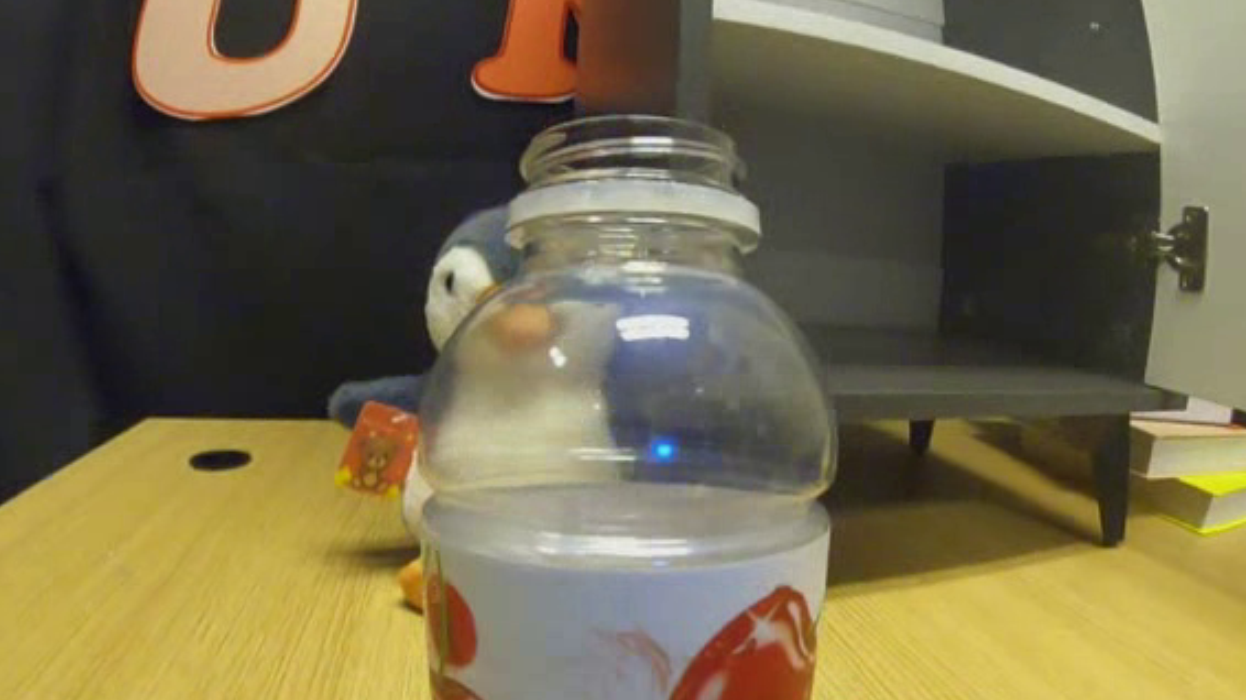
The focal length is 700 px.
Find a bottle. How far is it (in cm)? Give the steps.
Position in the image: (630, 439)
Endpoints: (424, 557), (824, 588)
Apparent size = sqrt((824 - 424)^2 + (588 - 557)^2) = 401 px
True size: about 5.5 cm
Depth = focal length * true size / apparent size = 700 * 5.5 / 401 = 9.6 cm
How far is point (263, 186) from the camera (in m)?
0.646
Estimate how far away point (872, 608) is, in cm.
35.7
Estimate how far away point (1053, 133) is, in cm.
37.5
